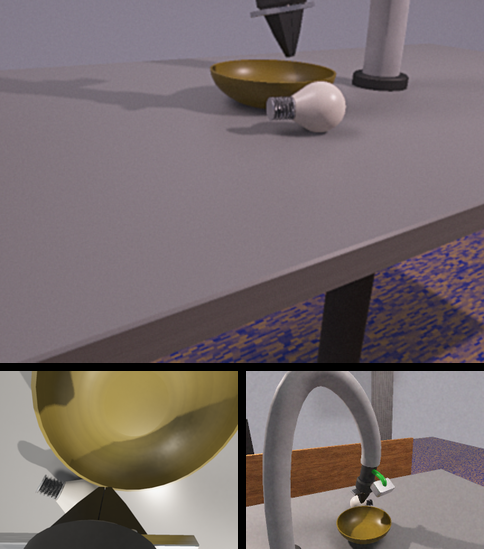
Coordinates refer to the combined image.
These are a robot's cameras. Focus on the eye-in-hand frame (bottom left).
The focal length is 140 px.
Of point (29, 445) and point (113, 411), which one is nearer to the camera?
point (113, 411)

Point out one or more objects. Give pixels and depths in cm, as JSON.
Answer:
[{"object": "bowl", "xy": [135, 423], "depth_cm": 15.8}, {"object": "bulb", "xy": [65, 491], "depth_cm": 17.0}]

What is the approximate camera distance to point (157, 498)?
0.813 feet

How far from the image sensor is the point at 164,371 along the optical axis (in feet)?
0.428

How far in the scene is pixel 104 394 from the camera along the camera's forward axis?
13.9 centimetres

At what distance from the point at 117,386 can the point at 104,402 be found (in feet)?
0.062

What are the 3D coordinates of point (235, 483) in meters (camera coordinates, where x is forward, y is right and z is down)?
(0.237, 0.197, 0.040)

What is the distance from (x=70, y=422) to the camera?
0.138 m

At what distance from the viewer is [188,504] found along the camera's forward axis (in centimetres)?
26.2

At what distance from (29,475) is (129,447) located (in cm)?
14.7

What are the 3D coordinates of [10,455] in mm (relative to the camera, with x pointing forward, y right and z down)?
(177, -137, -6)

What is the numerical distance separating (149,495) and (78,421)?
0.168 metres

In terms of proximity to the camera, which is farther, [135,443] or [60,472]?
[60,472]

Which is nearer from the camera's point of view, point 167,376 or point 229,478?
point 167,376

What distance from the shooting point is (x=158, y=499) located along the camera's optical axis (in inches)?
9.79

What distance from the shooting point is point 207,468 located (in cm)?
21.3

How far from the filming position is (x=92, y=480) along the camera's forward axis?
0.493 ft

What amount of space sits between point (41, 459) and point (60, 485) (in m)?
0.045
